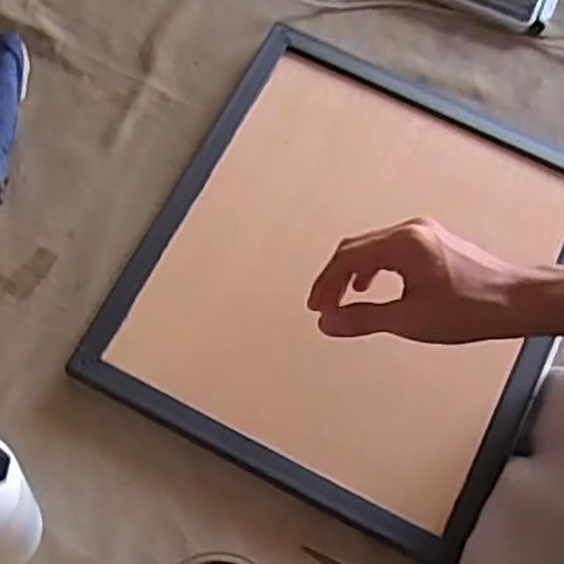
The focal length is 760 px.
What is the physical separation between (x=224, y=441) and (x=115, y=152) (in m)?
0.26

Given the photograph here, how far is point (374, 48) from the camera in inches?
28.94

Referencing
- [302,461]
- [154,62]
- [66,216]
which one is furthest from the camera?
[154,62]

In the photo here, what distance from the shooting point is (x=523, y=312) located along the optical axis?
465mm

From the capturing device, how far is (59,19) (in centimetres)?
68.9

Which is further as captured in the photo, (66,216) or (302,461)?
(66,216)

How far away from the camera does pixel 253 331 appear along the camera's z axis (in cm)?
58.2

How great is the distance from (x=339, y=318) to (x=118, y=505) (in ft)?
0.67

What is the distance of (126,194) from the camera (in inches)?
24.79

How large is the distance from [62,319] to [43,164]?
14.2 cm

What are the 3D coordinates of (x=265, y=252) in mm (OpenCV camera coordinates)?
(-15, -21, 608)

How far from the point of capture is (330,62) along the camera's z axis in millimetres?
703

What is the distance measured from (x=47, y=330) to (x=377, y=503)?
27.7 centimetres

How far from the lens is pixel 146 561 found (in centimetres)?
50.8

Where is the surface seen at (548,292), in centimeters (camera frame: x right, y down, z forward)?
(14.5, 0.9, 46.3)

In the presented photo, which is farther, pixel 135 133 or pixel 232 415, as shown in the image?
pixel 135 133

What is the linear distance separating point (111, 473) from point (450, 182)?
1.197 feet

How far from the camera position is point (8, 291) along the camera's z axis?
0.58 meters

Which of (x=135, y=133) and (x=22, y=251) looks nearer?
(x=22, y=251)

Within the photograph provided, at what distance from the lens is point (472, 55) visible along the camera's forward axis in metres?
0.76

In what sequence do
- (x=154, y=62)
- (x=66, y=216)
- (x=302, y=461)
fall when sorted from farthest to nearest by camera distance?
(x=154, y=62) > (x=66, y=216) > (x=302, y=461)

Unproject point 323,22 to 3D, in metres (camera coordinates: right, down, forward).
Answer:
(0.032, -0.230, 0.740)

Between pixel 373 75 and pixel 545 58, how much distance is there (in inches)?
6.62
